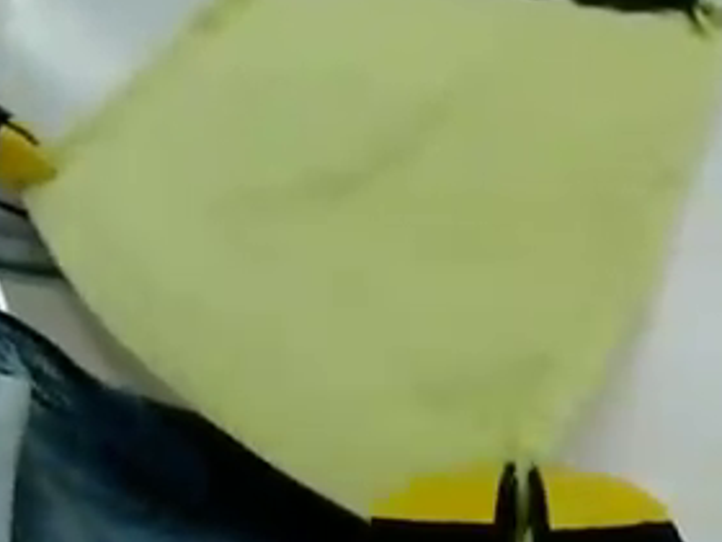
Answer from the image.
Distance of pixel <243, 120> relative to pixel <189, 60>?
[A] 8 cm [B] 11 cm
[B]

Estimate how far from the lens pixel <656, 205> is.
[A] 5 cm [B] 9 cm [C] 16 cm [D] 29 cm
[C]

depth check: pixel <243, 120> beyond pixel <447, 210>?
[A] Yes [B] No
[A]

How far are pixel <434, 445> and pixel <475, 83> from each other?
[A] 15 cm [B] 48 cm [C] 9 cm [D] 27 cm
[A]

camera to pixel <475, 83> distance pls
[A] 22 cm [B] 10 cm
[A]

